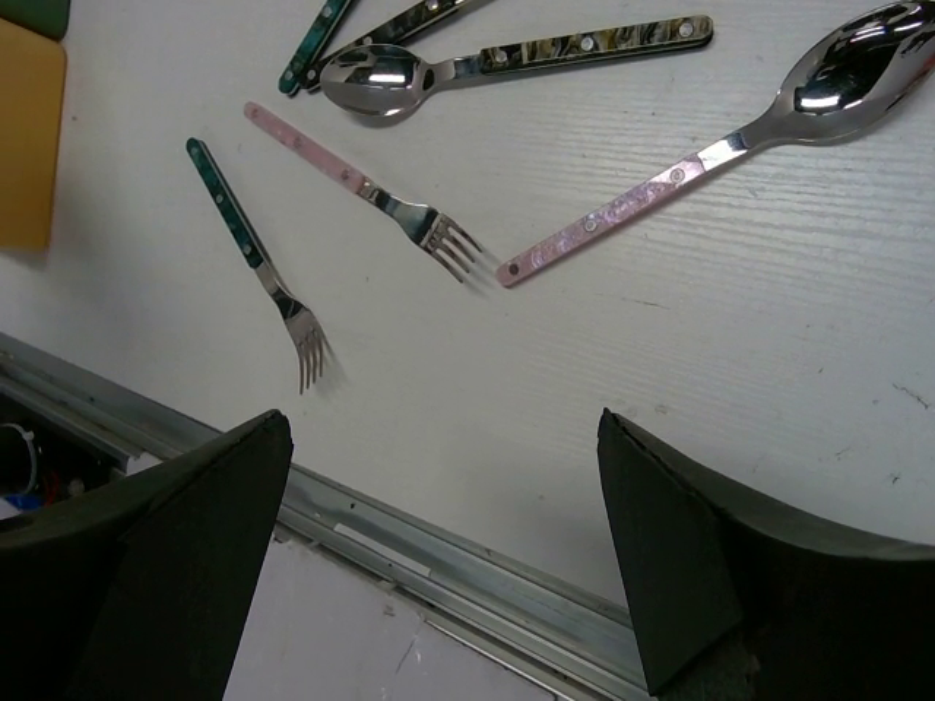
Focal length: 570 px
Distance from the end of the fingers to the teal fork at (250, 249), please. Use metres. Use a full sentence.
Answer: The distance separating the teal fork at (250, 249) from the fingertips is 0.291 metres.
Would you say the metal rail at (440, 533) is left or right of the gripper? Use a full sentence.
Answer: To grasp the metal rail at (440, 533), the jaws have to slide left.
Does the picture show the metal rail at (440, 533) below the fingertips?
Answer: Yes.
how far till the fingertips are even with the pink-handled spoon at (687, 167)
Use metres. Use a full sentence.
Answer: Moving straight along its axis, the tool tip reaches the level of the pink-handled spoon at (687, 167) after 0.156 metres.
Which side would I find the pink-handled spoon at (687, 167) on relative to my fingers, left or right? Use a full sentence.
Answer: Aligning the TCP with the pink-handled spoon at (687, 167) requires a shift to the right.
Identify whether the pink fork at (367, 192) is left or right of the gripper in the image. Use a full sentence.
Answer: Horizontally, the pink fork at (367, 192) is offset from the gripper to the left.
